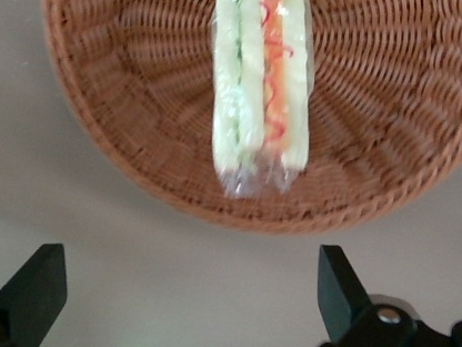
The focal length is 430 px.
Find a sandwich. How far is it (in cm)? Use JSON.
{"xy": [260, 57], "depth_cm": 22.6}
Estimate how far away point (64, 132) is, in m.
0.383
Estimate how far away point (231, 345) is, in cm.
47.6
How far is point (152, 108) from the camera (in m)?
0.342
